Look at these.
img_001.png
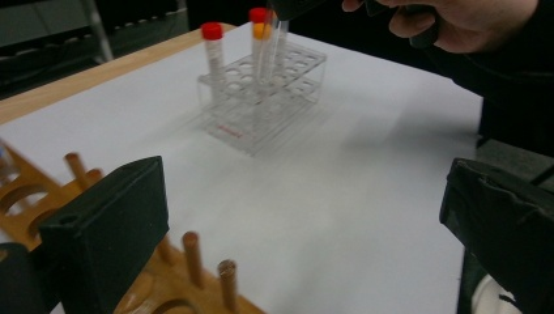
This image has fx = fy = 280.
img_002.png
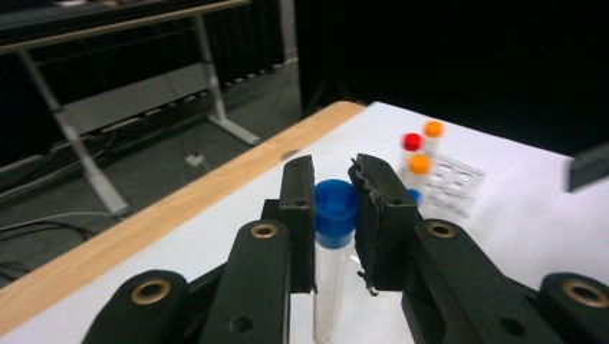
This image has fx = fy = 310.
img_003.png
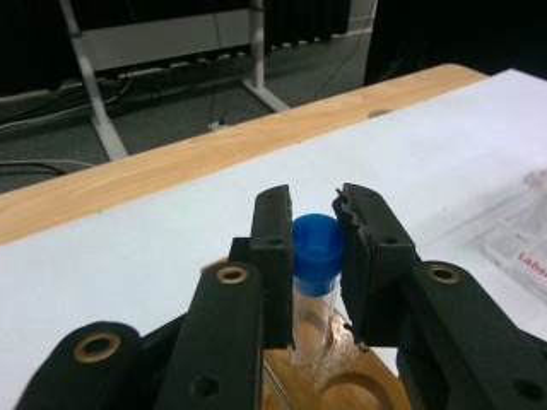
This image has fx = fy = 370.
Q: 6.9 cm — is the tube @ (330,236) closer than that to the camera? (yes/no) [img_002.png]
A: no
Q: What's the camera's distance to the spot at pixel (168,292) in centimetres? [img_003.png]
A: 24.5 cm
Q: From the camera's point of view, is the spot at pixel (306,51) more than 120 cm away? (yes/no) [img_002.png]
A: yes
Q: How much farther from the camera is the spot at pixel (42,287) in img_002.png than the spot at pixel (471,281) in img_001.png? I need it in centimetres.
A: 14.7 cm
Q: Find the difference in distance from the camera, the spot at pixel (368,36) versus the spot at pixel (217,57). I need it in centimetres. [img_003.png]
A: 43.0 cm
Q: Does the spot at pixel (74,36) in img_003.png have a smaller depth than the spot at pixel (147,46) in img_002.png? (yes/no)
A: yes
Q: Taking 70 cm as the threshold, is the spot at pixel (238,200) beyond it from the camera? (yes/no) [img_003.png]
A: no
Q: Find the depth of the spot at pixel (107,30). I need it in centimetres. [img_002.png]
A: 108.7 cm
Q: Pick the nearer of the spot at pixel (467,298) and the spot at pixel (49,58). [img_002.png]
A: the spot at pixel (467,298)
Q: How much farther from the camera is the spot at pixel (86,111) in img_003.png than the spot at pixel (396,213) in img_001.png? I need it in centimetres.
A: 144.3 cm
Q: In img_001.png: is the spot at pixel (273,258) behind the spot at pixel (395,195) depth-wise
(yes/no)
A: no
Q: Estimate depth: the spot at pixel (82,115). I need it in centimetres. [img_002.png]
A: 145.5 cm
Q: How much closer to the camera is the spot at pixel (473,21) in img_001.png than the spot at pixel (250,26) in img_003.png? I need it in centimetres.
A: 148.4 cm
